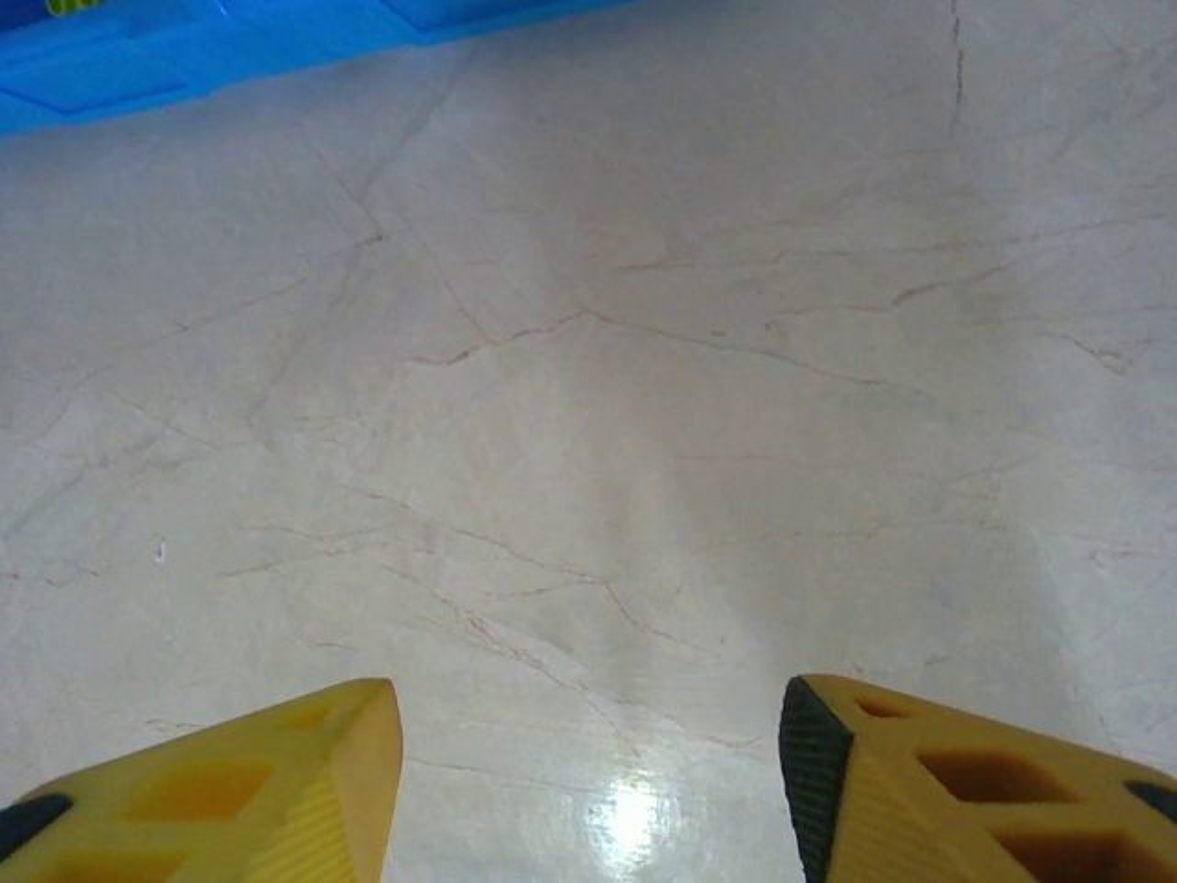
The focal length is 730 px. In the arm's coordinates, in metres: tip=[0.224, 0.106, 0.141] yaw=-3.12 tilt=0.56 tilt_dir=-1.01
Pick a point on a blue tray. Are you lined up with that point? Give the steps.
Blue tray: at (120, 56)
Where the gripper would land: (725, 566)
Offset right in the picture ≈ -0.180 m
Offset up in the picture ≈ 0.162 m
Picture right, in the arm's axes = (cos(yaw), sin(yaw)) = (cos(-3.12), sin(-3.12)) = (-1.000, -0.022)
Picture up, in the arm's axes = (-sin(yaw), cos(yaw)) = (0.022, -1.000)
Move = offset right × picture right + offset up × picture up = -0.180 × (-1.000, -0.022) + 0.162 × (0.022, -1.000) = (0.184, -0.158) m
Target = tip + move = (0.224, 0.106) + (0.184, -0.158) = (0.408, -0.052) m
Distance to move = √(0.184² + (-0.158)²) = 0.243 m
Lined up (within 0.02 m)? 0.243 ≥ 0.02, so no
